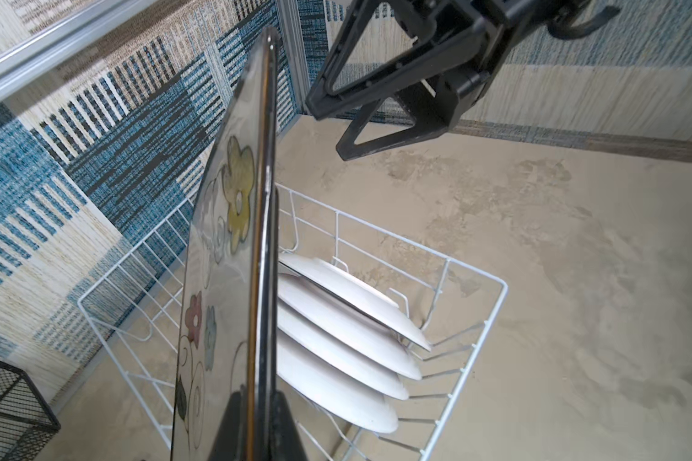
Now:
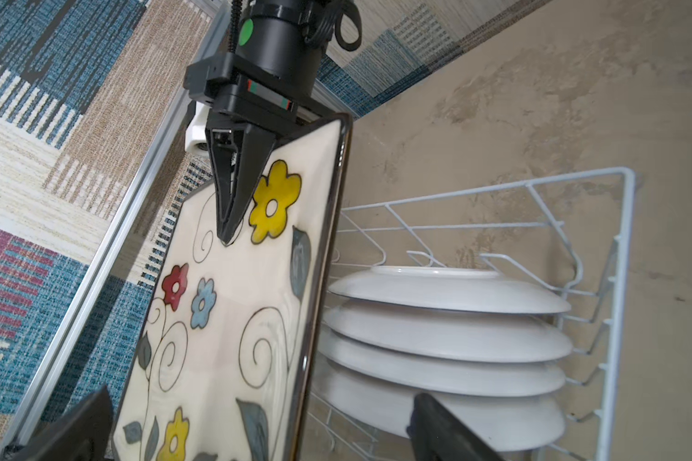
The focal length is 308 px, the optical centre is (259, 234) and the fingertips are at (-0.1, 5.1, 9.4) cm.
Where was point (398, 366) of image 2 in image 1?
[311, 337]
